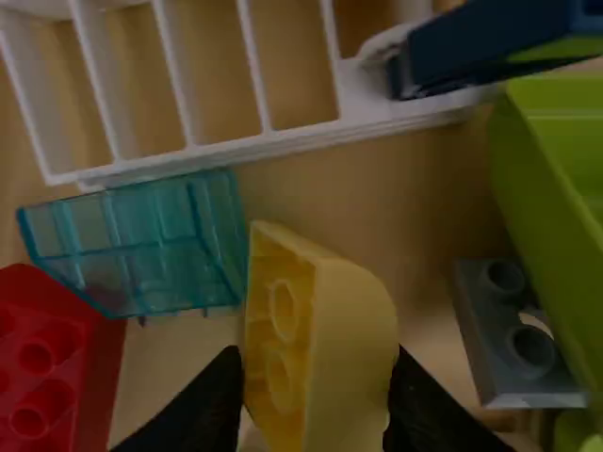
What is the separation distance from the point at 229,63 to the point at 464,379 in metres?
0.106

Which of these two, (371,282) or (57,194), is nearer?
(371,282)

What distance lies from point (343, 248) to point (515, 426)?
73 millimetres

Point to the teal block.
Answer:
(142,245)

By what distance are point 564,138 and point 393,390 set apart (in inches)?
2.47

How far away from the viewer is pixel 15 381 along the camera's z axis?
0.276 feet

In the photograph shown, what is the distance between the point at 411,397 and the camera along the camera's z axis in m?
0.068

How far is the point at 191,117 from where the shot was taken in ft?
0.279

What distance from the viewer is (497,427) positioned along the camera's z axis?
10.6 cm

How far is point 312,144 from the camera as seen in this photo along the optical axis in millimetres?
86

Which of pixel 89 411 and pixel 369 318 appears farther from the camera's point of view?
pixel 89 411

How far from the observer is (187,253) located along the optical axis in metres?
0.085

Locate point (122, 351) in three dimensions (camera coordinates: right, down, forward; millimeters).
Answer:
(-54, 35, 105)

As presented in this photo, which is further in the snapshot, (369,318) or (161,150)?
(161,150)

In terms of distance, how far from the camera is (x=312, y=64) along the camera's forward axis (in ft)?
0.288

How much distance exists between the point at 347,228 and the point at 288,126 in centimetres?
3.0

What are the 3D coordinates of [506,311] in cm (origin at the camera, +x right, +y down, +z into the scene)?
(4.6, 1.9, 8.5)

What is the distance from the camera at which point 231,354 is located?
0.278ft
